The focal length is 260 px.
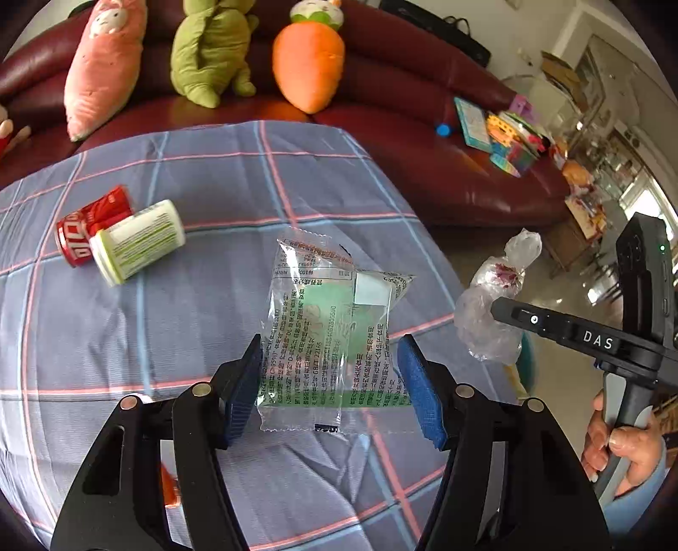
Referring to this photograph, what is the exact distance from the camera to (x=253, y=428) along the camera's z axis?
0.170 m

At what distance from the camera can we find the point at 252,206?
29.5cm

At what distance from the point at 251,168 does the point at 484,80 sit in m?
1.458

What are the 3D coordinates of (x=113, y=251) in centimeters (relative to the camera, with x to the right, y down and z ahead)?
(-18.1, -2.0, 16.0)

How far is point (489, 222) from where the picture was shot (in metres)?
0.803

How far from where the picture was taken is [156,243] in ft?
0.630

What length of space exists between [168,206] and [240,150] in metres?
0.200

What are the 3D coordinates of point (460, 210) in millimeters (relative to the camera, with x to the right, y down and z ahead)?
(383, -195, 689)

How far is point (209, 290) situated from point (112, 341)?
0.109 metres

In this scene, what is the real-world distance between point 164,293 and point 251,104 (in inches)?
24.52

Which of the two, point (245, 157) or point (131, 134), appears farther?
point (131, 134)

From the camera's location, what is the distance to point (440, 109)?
99.7 centimetres

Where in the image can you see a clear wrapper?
(326, 335)

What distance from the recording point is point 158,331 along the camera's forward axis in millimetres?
185

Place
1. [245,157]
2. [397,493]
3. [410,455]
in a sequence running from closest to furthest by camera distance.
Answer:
[397,493]
[410,455]
[245,157]

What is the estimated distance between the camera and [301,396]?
9.3cm

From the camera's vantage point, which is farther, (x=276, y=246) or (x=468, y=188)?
(x=468, y=188)

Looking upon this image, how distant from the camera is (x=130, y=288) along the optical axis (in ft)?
0.636

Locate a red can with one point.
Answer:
(91, 225)
